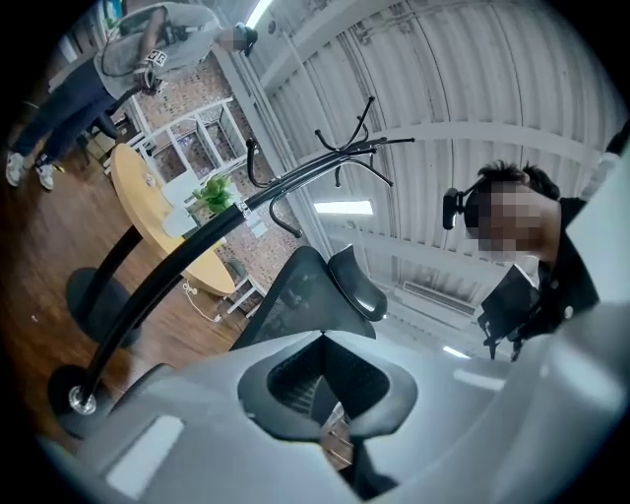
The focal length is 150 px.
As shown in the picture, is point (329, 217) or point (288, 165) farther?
point (329, 217)

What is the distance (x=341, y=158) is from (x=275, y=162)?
2.715m

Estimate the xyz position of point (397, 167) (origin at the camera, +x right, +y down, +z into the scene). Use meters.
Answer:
(0.990, -1.098, 1.609)

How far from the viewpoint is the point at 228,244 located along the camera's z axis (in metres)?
2.345

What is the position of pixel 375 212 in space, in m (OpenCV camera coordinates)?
(0.922, -0.687, 2.300)

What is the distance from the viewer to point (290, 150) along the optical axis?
2354 millimetres

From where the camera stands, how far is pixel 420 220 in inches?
71.55

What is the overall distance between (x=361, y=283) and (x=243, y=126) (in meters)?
3.213

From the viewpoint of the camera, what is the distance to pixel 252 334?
295 mm

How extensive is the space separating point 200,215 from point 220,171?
87.7cm

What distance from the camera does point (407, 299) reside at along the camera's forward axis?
261.6 centimetres

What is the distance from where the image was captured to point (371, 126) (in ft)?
4.731

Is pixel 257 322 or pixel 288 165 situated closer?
pixel 257 322

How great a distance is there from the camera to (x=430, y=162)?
1.284 metres

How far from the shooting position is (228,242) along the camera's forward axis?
234.1 cm

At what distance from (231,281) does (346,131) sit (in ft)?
7.257

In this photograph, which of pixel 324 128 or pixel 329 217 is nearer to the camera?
pixel 324 128

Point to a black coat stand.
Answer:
(162, 274)
